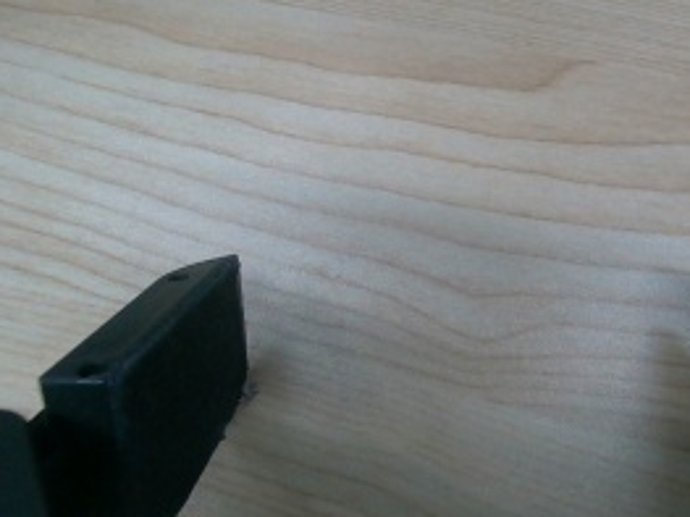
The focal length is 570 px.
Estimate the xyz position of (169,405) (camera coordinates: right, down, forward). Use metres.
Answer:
(-0.020, 0.017, 0.070)

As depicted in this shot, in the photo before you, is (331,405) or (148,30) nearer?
(331,405)

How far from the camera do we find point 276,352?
0.343 ft

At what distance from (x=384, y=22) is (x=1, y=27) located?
0.097m

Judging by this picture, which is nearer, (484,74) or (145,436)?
(145,436)

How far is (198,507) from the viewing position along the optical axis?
0.094 m

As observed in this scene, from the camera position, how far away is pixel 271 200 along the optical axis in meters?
0.121

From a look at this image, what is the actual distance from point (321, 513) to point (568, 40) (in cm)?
11.7

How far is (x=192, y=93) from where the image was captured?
0.138m

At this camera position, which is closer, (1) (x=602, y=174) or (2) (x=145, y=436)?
(2) (x=145, y=436)

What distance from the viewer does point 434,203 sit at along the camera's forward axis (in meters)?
0.116

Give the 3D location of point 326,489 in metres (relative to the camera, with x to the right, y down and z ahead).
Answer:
(-0.003, 0.037, 0.092)

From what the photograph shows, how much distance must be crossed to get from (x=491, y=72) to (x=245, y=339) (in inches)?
3.23

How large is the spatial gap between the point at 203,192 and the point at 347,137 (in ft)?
0.107

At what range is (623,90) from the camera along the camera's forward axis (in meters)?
0.123

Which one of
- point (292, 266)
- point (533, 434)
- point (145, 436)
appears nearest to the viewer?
point (145, 436)

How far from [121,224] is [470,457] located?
0.083 m

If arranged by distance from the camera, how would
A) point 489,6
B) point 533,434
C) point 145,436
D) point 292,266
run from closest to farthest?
point 145,436
point 533,434
point 292,266
point 489,6

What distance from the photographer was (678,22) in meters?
0.132

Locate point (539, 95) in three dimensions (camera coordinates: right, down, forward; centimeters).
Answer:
(4.4, -3.7, 12.6)

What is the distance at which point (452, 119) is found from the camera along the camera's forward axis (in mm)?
125

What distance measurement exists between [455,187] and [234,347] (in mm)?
56

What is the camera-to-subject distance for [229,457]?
0.097 metres
